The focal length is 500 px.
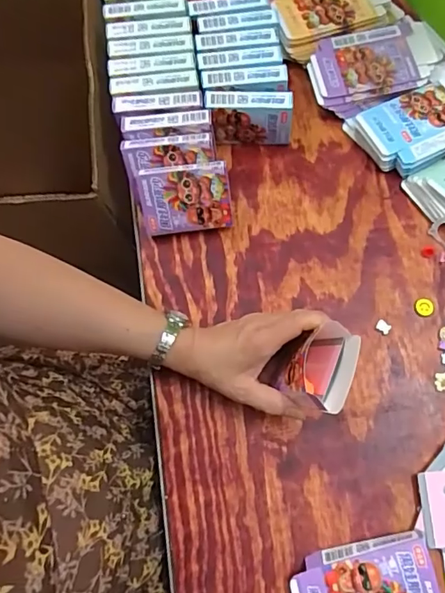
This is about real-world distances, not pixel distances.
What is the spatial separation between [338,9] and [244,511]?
0.579m

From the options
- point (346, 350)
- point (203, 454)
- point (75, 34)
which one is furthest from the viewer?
point (75, 34)

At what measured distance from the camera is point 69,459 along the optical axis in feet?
1.331

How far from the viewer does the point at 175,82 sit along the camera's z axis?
540 millimetres

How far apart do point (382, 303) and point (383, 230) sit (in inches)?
3.34

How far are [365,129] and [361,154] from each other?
0.101 feet

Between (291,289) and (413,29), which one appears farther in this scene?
(413,29)

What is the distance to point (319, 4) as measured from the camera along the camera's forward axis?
59.6 centimetres

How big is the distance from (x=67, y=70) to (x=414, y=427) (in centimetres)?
66.3

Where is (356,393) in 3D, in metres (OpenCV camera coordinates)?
(0.135, 0.096, 0.483)

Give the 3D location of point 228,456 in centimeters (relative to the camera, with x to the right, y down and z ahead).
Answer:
(0.7, 15.2, 47.5)

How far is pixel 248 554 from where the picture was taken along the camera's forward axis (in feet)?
1.468

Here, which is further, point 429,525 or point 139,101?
point 139,101

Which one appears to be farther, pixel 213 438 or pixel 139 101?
pixel 139 101

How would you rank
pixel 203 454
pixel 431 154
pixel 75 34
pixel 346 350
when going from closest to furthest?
pixel 346 350, pixel 203 454, pixel 431 154, pixel 75 34

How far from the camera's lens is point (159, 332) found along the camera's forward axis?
1.465 feet

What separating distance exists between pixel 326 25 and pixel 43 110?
452 mm

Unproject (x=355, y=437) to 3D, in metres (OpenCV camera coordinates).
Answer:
(0.129, 0.136, 0.470)

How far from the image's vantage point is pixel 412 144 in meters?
0.536

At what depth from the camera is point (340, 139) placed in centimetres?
57.5

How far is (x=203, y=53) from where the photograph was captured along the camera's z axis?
1.794 ft

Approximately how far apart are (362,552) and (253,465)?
0.121 meters

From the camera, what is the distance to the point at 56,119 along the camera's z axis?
31.73 inches
